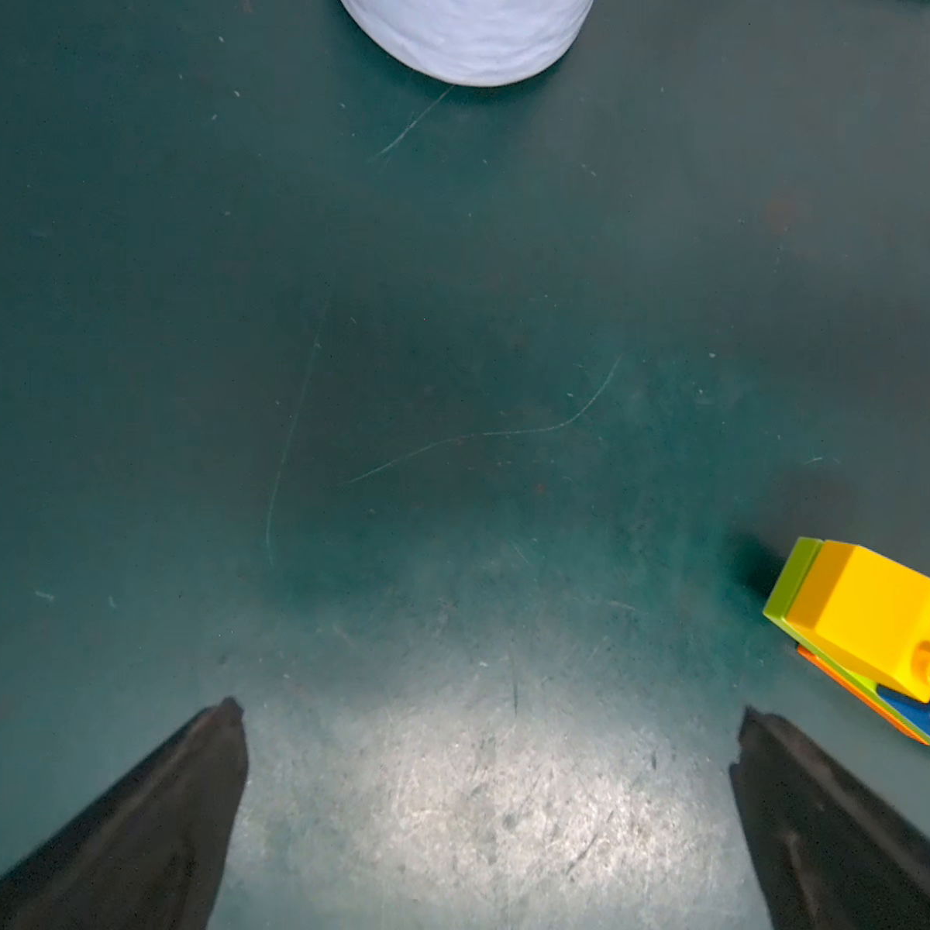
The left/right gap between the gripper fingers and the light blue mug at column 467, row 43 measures 8 mm left.
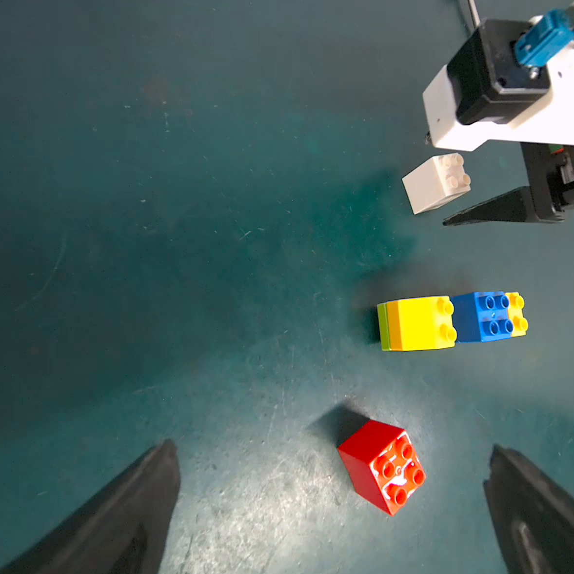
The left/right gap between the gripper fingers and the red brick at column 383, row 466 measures 27 mm right.
